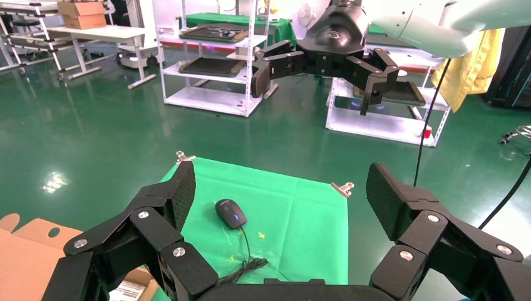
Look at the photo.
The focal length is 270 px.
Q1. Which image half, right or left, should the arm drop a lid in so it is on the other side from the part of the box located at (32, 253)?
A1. right

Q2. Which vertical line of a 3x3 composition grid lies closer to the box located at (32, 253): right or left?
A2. left

